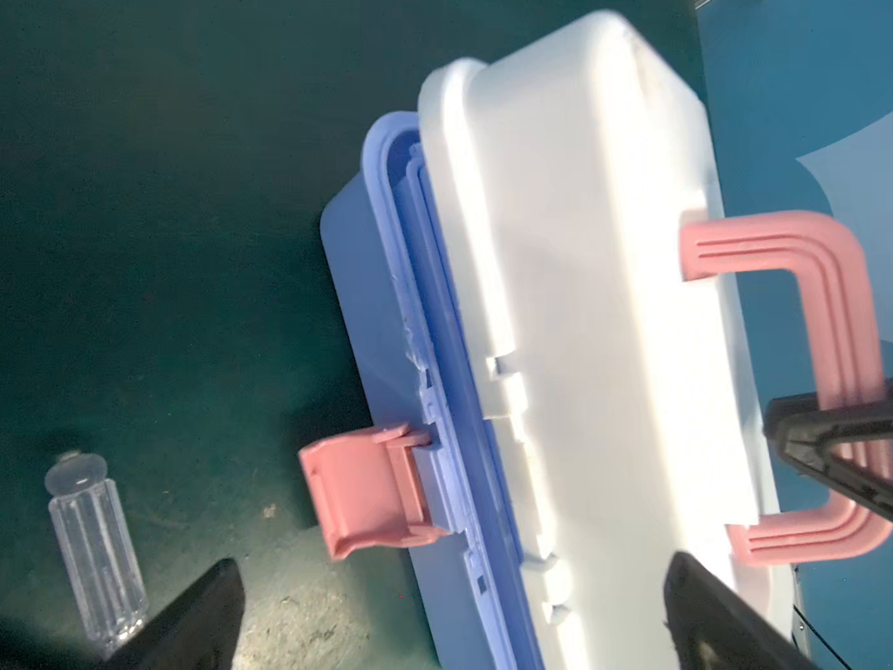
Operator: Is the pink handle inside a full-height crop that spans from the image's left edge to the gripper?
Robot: no
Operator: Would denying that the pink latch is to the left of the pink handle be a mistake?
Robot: yes
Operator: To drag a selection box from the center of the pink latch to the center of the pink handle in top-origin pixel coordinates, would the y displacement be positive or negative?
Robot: negative
